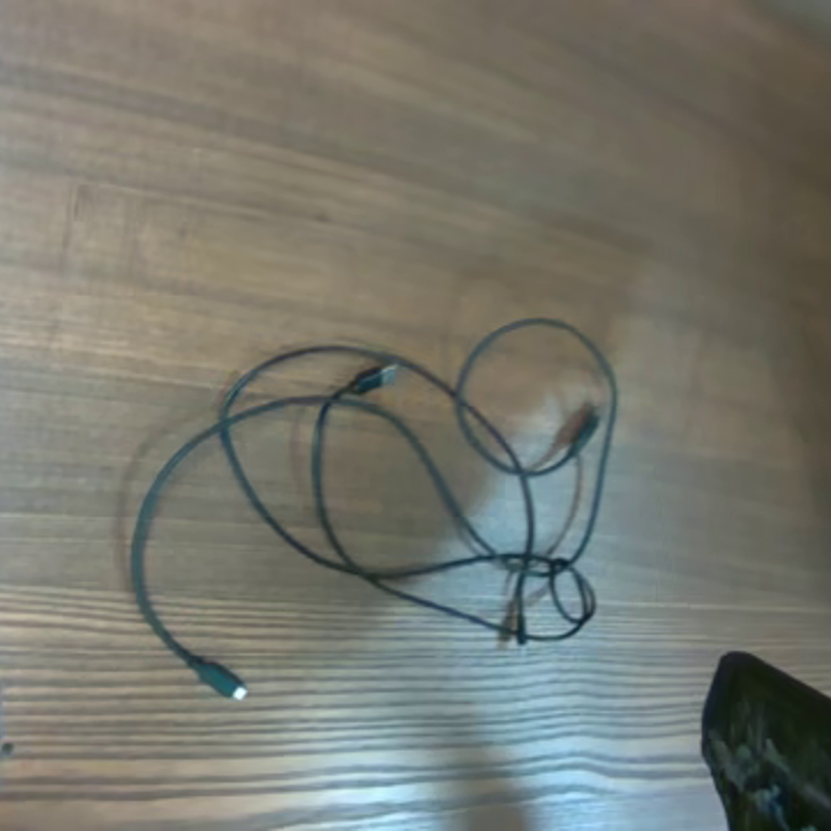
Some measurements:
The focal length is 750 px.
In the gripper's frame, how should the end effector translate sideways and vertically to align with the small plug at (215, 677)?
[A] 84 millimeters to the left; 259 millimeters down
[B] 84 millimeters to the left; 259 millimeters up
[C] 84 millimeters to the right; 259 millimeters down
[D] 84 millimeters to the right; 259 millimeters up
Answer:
[A] 84 millimeters to the left; 259 millimeters down
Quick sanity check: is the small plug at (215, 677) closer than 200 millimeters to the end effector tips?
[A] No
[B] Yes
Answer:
[A] No
